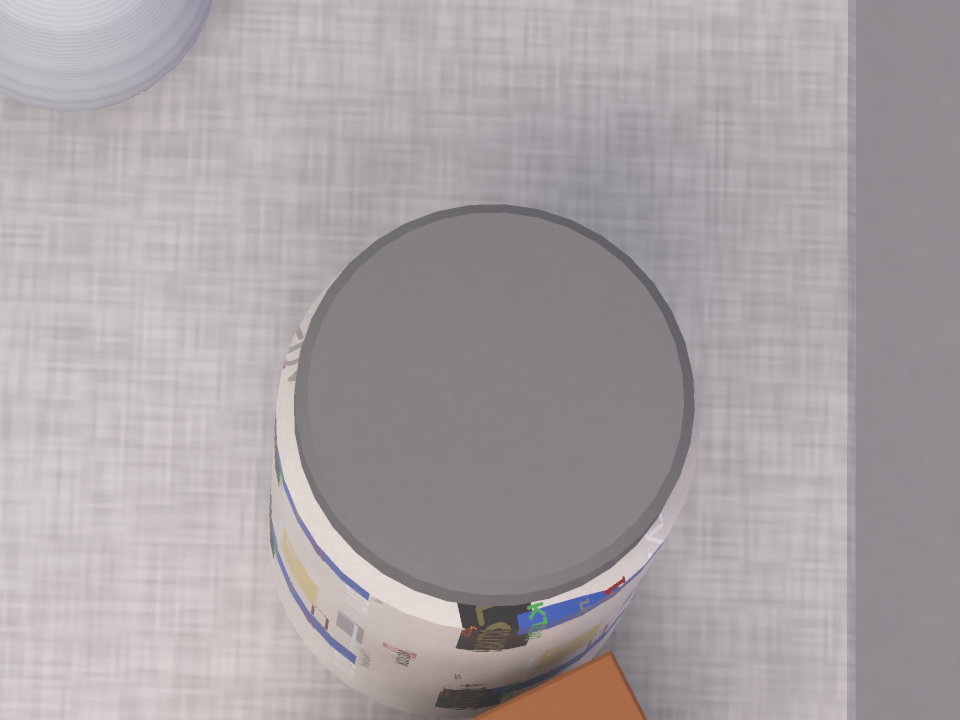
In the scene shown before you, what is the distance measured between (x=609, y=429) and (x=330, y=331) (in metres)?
0.05

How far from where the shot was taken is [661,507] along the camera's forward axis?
27.01 inches

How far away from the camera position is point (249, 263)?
0.82 metres

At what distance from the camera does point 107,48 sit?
0.79 metres

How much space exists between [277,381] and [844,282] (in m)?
0.12

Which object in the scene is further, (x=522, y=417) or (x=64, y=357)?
(x=64, y=357)

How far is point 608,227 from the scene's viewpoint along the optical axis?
32.69 inches

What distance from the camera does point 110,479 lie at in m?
0.81

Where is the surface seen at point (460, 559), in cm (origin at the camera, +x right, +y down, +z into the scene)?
(-0.3, 3.3, 68.0)

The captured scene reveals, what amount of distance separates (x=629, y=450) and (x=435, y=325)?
1.50 inches

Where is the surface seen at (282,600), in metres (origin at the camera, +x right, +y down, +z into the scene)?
(-0.038, 0.046, 0.800)

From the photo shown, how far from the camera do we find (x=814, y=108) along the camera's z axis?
0.84 metres

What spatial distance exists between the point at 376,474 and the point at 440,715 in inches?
4.91

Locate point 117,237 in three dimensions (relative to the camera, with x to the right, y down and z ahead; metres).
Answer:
(-0.072, -0.024, 0.824)

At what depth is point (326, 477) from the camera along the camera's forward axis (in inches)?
26.85

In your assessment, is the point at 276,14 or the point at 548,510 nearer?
the point at 548,510

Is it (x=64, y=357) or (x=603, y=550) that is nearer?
(x=603, y=550)

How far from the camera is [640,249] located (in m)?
0.83

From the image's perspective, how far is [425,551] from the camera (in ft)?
2.23

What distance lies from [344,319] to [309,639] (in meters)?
0.12
